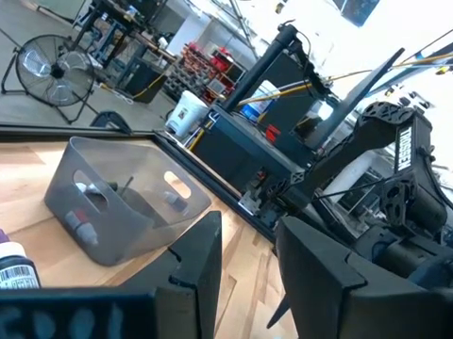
(1) State which side of the image the labelled bottle located at (9, 269) should be moved toward to align with the gripper.
Solution: right
(2) With the gripper fixed, is moving the white cap located at (9, 249) to the right what it would take to align them? (Y/N)
Solution: Y
(3) To narrow the gap to the labelled bottle located at (9, 269), which vertical direction should the gripper move in the picture?
Solution: down
